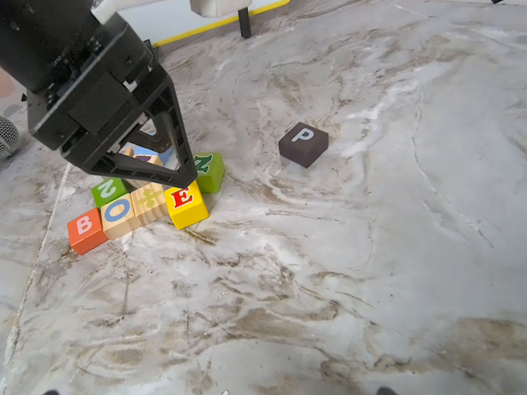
With y measured downward from the top of the image, whose center has the lower y number, the block located at (303, 143) or the cube located at (186, 205)? -> the block
Splitting the picture with one vertical line so the block located at (303, 143) and the cube located at (186, 205) land on different sides, which side gets the cube located at (186, 205): left or right? -> left
If the image were mirrored left-to-right, which side would the block located at (303, 143) be on relative to the cube located at (186, 205), right or left? -> left
